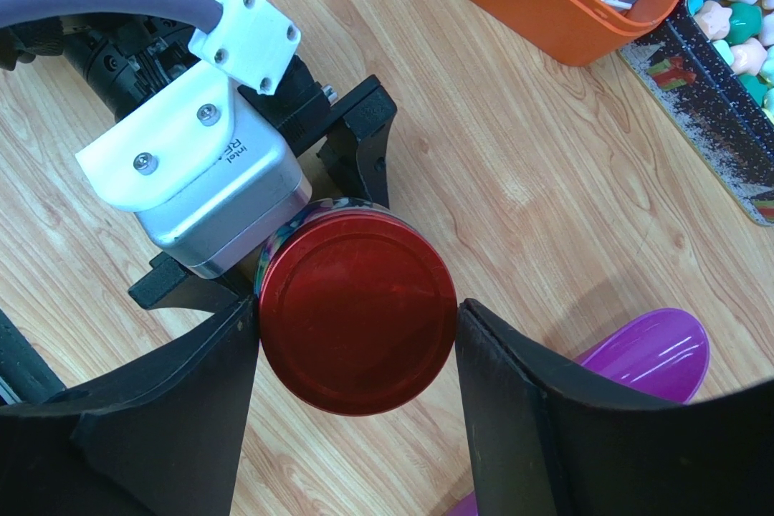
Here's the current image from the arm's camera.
In this image, the depth of the purple scoop is roughly 258 mm.
The left/right displacement of the purple scoop relative to the tool tip is 164 mm right.
The camera is separated from the round red lid by 140 mm.
